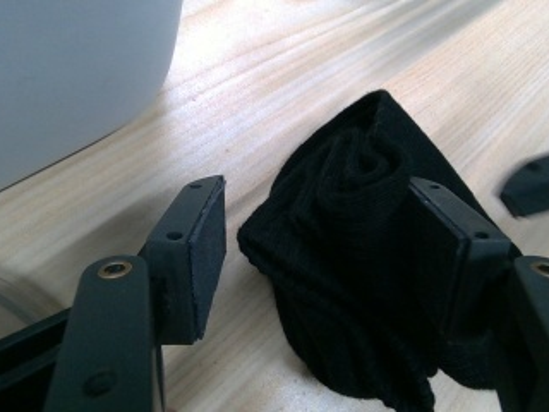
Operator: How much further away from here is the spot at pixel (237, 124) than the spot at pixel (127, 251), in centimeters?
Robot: 2.3 cm.
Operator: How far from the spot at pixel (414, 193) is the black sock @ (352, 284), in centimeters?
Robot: 2.9 cm.
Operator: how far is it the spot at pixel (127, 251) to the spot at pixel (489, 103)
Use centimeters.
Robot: 18.1 cm.
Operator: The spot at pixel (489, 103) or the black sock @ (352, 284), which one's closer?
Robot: The black sock @ (352, 284).
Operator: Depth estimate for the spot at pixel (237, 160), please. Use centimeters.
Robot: 13.3 cm.
